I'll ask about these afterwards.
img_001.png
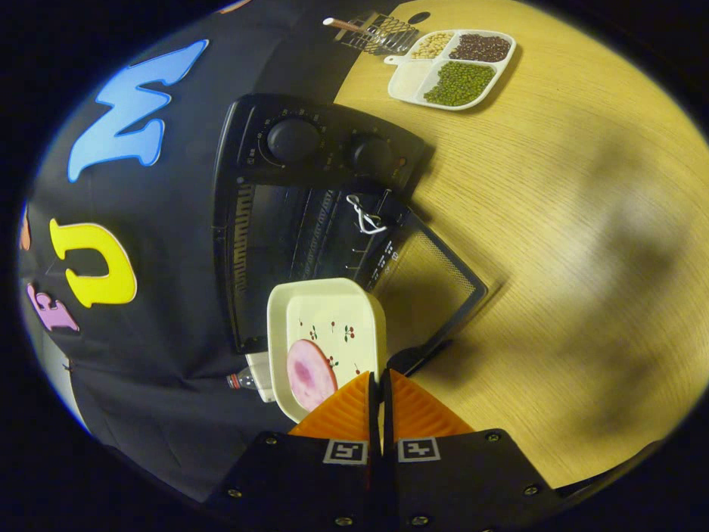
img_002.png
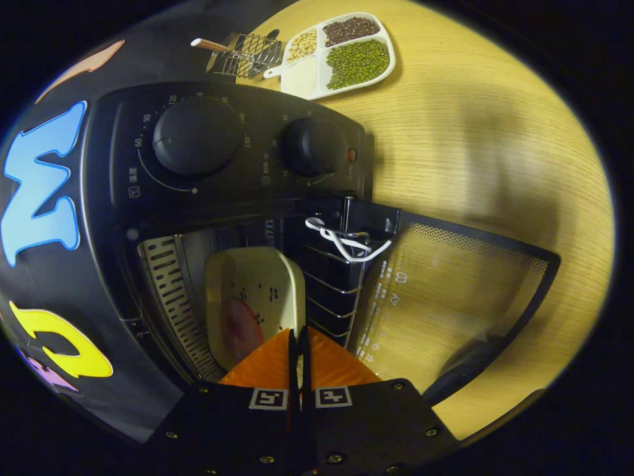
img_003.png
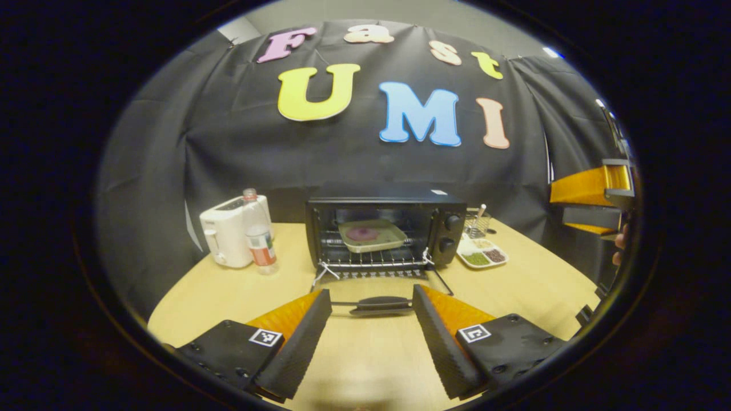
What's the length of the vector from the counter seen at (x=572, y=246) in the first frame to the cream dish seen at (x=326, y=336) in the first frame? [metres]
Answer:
0.203
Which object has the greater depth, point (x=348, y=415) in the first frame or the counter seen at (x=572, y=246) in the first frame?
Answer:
counter seen at (x=572, y=246) in the first frame
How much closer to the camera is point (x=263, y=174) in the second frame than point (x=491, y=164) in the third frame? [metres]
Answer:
0.607
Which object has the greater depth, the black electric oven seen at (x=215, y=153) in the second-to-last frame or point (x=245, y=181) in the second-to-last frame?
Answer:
point (x=245, y=181) in the second-to-last frame
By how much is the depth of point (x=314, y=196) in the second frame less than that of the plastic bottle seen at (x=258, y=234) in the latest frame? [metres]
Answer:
0.249
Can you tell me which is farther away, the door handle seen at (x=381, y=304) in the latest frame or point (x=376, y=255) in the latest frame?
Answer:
point (x=376, y=255) in the latest frame
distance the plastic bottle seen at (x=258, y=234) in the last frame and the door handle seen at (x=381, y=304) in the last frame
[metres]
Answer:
0.317
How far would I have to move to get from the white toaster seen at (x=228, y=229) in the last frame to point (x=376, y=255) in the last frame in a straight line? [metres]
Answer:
0.395
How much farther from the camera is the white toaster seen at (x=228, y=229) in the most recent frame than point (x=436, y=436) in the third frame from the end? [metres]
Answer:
0.296
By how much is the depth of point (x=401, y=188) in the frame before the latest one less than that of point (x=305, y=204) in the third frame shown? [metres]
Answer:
0.211
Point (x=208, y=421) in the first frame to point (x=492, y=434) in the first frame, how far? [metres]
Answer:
1.399
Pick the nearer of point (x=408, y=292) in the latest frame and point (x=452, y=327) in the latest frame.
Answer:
point (x=452, y=327) in the latest frame
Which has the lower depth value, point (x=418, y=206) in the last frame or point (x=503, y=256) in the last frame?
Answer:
point (x=418, y=206) in the last frame
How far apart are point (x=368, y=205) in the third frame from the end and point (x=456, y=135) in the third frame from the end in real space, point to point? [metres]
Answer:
0.116
